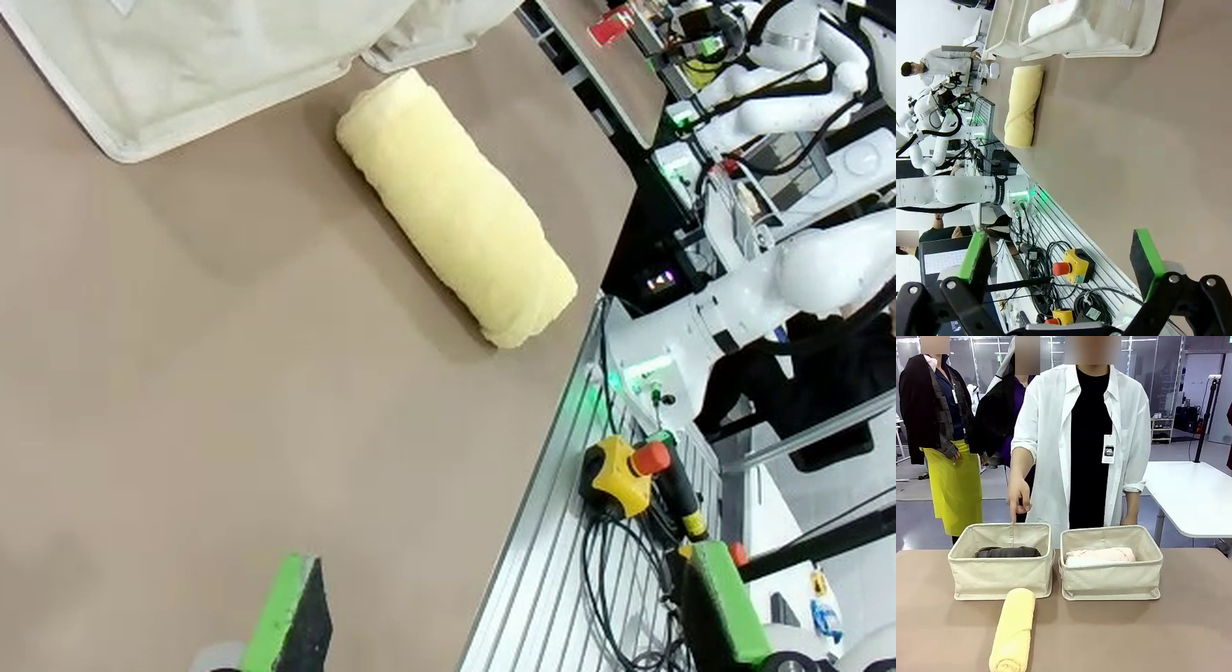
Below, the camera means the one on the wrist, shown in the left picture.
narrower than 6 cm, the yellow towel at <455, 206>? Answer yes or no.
no
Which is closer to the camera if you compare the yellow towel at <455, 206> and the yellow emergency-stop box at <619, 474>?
the yellow towel
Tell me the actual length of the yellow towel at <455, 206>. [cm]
about 21.1 cm
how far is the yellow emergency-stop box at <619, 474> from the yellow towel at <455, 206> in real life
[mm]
about 453 mm
